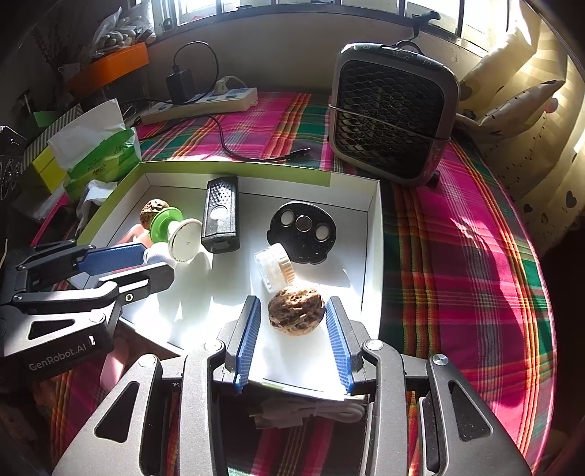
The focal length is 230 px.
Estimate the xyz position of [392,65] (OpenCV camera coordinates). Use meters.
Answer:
(0.080, -0.142, 0.121)

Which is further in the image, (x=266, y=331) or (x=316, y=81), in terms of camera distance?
(x=316, y=81)

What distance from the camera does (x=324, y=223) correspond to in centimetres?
14.9

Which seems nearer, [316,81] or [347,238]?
[347,238]

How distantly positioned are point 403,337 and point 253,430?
0.11 meters

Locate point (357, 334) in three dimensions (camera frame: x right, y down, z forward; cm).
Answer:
(2.7, 3.6, 8.3)

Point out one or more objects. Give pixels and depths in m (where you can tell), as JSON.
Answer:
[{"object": "clear jar", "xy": [274, 265]}, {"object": "grey fan heater", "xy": [391, 110], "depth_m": 0.150}, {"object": "green tissue pack", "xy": [102, 150]}, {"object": "black oval plate", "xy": [301, 230], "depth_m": 0.149}]

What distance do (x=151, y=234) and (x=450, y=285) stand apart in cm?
23.4

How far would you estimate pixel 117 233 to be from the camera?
0.18 m

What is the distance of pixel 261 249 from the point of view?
0.541ft

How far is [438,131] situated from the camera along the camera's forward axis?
13.7cm

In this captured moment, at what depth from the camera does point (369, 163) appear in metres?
0.20

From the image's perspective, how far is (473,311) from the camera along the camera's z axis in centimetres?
12.8

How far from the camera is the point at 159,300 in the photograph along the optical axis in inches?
5.59

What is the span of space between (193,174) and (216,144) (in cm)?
9.2

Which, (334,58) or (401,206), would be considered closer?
(401,206)

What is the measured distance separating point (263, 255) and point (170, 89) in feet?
1.39

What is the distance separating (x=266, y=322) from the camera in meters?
0.13
